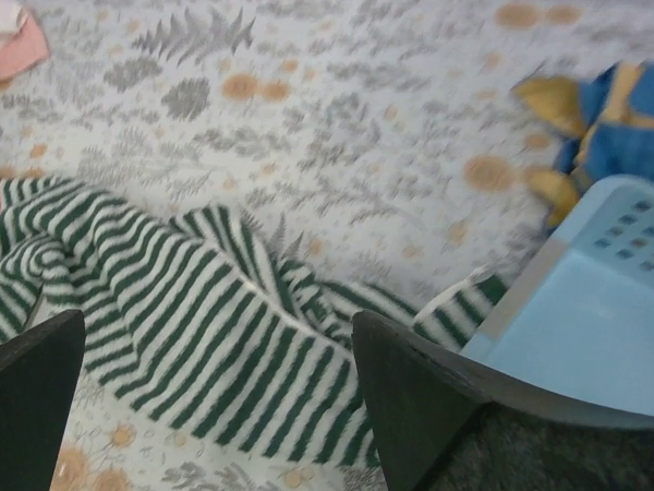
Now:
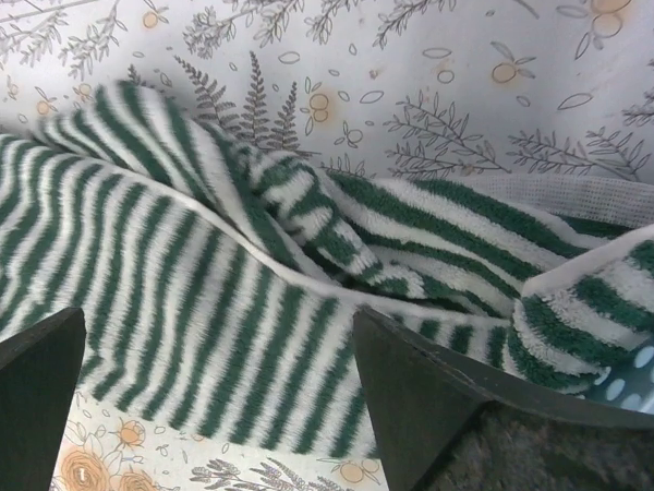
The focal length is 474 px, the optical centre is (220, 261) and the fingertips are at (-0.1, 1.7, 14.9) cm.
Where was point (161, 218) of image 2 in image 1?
[223, 274]
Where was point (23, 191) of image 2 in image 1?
[138, 240]
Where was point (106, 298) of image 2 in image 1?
[163, 318]
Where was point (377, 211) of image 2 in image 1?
[341, 295]
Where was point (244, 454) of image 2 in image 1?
[213, 459]
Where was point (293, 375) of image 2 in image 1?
[276, 393]
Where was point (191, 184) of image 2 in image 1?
[241, 264]
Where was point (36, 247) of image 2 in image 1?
[132, 274]
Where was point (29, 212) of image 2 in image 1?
[137, 253]
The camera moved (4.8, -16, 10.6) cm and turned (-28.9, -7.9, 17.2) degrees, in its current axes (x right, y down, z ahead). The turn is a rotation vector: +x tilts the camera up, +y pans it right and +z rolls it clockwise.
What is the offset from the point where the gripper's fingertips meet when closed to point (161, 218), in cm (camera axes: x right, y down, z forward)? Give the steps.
In image 1: (223, 274)
Lens distortion: small
Without the rotation = (223, 274) rotated by (28.9, 7.9, -17.2) degrees = (258, 6)
Parallax in y = 6 − 218 = -212 px
Pixels from centre = 6 − 261 = -255 px
Depth = (focal length × move down − pixels from centre × move ahead) ÷ parallax = (474 × (-16) − (-255) × 10.6) ÷ (-212) = (-7584 − (-2703)) ÷ (-212) = -4881 ÷ (-212) = 23.0 cm
Right of the camera = (x − centre x) × depth ÷ focal length = (161 − 220) × 23.0 ÷ 474 = -2.9 cm
Down from the camera = (y − centre y) × depth ÷ focal length = (218 − 261) × 23.0 ÷ 474 = -2.1 cm
Offset = (right, down, depth) − fingertips = (-2.9, -2.1, 23.0) − (-0.1, 1.7, 14.9) = (-2.8, -3.8, 8.1) cm
Between the fingers? no
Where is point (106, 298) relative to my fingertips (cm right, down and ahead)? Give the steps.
In image 1: (163, 318)
Lens distortion: small
Without the rotation = (163, 318) rotated by (28.9, 7.9, -17.2) degrees = (210, 78)
Parallax in y = 78 − 298 = -220 px
Pixels from centre = 78 − 261 = -183 px
Depth = (focal length × move down − pixels from centre × move ahead) ÷ parallax = (474 × (-16) − (-183) × 10.6) ÷ (-220) = (-7584 − (-1939.8)) ÷ (-220) = -5644.2 ÷ (-220) = 25.7 cm
Right of the camera = (x − centre x) × depth ÷ focal length = (106 − 220) × 25.7 ÷ 474 = -6.2 cm
Down from the camera = (y − centre y) × depth ÷ focal length = (298 − 261) × 25.7 ÷ 474 = 2.0 cm
Offset = (right, down, depth) − fingertips = (-6.2, 2.0, 25.7) − (-0.1, 1.7, 14.9) = (-6.1, 0.3, 10.8) cm
Between the fingers? no
